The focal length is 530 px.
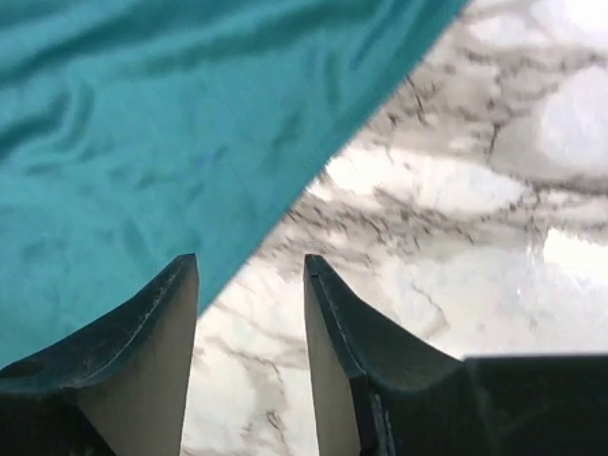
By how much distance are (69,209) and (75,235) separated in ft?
0.055

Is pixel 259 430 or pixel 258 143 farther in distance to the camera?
pixel 259 430

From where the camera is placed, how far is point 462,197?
231 mm

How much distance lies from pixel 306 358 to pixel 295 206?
8.6 cm

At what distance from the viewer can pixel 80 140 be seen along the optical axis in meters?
0.292

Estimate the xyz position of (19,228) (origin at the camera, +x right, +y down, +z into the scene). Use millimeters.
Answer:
(-185, 1, 335)

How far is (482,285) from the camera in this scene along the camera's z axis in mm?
241

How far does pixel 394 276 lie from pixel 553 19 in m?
0.125

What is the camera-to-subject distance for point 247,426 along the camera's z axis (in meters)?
0.323

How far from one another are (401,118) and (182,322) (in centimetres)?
14.1

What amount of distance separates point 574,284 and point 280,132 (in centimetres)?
14.2

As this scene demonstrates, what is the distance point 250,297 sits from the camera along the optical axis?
28.9 cm

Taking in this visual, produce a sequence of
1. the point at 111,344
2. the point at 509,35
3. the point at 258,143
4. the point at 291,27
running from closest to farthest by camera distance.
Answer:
the point at 111,344 → the point at 509,35 → the point at 291,27 → the point at 258,143

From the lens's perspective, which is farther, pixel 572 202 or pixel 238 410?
pixel 238 410

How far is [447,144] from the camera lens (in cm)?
22.5

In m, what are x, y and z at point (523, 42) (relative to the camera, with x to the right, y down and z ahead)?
(0.083, -0.070, 0.201)

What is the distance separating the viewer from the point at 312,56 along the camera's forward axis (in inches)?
9.06

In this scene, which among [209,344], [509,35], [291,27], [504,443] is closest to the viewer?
[504,443]

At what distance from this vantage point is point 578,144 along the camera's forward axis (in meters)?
0.208

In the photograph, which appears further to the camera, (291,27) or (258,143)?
(258,143)

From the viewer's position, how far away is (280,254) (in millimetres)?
272

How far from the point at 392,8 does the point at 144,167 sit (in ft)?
0.498

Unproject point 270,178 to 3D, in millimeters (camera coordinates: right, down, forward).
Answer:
(-16, -24, 259)
